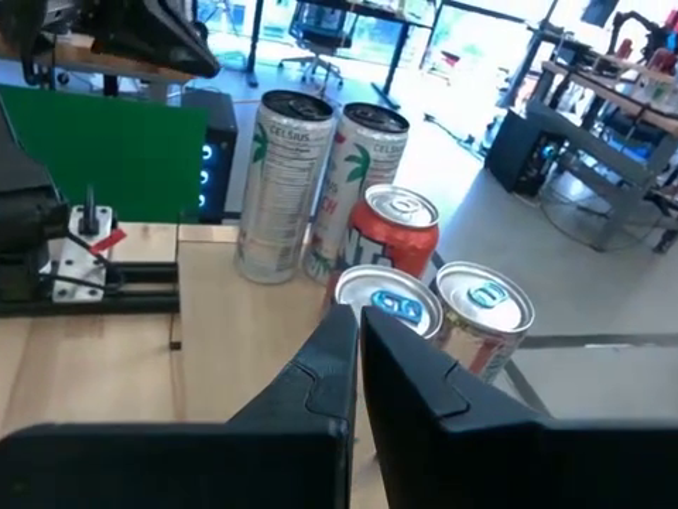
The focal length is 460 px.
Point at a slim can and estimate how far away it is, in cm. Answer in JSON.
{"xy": [293, 125], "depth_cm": 32.0}
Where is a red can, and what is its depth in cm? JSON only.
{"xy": [390, 239], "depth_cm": 30.3}
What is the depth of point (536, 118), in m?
3.24
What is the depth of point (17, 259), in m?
0.46
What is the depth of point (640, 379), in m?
1.97
